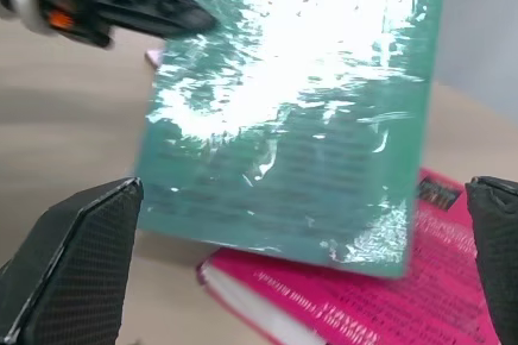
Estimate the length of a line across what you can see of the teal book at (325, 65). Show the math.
Real size ≈ 14.5 cm
Endpoints: (186, 39), (429, 85)
Size in pixels = √((429 − 186)² + (85 − 39)²) = 247 px
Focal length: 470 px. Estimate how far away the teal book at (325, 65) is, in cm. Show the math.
Depth = focal length × real size / size in pixels = 470 × 14.5 / 247 = 27.6 cm
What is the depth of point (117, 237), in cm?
8.6
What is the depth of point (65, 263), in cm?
6.7
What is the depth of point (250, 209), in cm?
25.8
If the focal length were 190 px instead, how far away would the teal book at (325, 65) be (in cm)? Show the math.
Depth = focal length × real size / size in pixels = 190 × 14.5 / 247 = 11.2 cm
